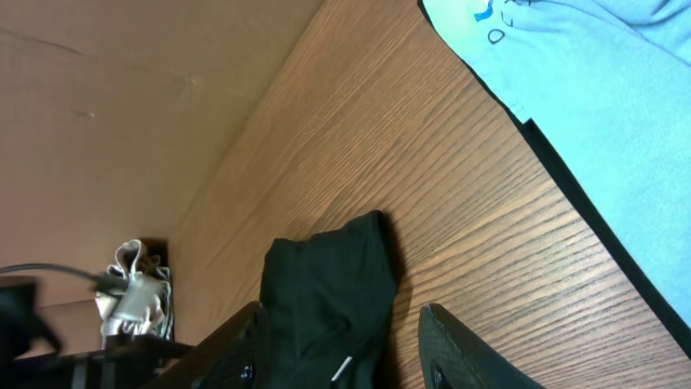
- Left or right: which way must the jaws travel to line up with the black garment at column 327, row 279?
- Left
- The black garment at column 327, row 279: how far in front of the fingers, along the direction the hand points in cm?
- ~25.0 cm
